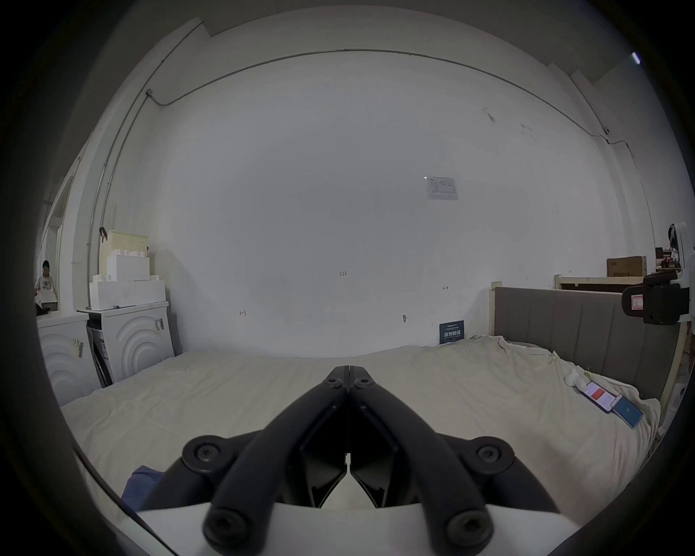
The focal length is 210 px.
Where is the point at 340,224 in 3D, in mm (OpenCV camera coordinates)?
(-44, -311, 1149)

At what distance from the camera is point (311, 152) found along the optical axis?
1149 millimetres

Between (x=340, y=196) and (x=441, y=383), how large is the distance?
3.557 ft

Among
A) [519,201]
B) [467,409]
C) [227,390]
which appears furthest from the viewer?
[519,201]

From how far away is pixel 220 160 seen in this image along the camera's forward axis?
1154 millimetres

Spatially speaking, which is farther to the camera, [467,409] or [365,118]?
[365,118]

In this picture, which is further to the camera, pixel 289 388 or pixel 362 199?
pixel 362 199

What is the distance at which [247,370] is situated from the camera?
0.868 m

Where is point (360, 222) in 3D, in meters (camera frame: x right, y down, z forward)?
(0.070, -0.324, 1.148)

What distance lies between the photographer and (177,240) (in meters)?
1.158

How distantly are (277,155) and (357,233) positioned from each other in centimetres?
76.4

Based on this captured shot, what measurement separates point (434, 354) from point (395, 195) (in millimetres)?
925

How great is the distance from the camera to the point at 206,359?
3.120 feet

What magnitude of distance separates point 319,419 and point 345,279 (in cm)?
108.3

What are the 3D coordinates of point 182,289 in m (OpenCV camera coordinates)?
(-1.187, 0.075, 1.157)

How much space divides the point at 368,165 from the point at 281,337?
1.171m

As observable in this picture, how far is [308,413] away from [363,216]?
1161 mm

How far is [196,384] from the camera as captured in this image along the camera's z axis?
2.133 feet

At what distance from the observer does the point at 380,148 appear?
3.765 feet

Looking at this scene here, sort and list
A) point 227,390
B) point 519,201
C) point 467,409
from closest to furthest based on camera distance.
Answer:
point 467,409 < point 227,390 < point 519,201

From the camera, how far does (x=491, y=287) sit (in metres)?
1.097

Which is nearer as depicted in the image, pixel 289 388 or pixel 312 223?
pixel 289 388

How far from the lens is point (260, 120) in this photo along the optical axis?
3.781 feet
